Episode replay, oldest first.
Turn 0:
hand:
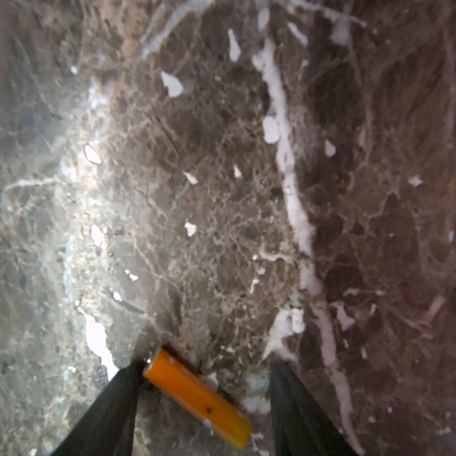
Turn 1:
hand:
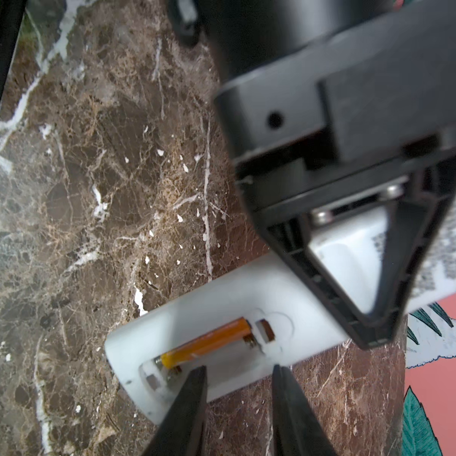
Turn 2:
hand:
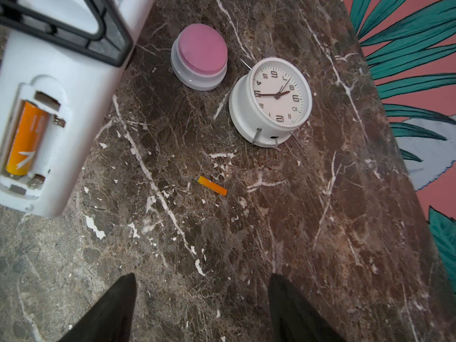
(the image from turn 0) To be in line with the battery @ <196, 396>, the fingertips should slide 1 mm to the left.
